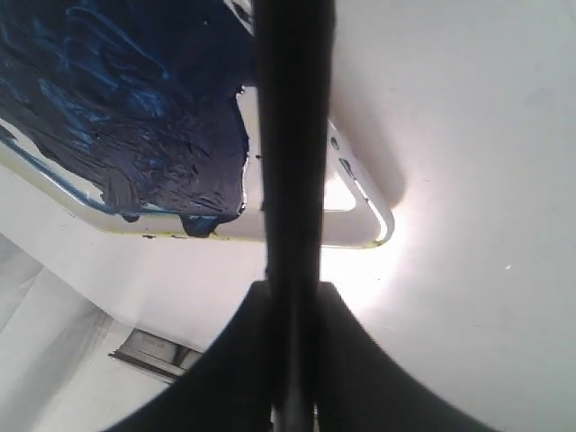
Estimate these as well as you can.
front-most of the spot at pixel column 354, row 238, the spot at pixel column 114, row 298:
the spot at pixel column 354, row 238
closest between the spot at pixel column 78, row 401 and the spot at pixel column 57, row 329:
the spot at pixel column 57, row 329
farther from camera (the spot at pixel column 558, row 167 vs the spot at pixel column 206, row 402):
the spot at pixel column 558, row 167
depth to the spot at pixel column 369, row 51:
132 millimeters
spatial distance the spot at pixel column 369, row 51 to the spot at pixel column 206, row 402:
106 millimeters
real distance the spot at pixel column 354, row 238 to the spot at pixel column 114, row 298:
566 millimeters
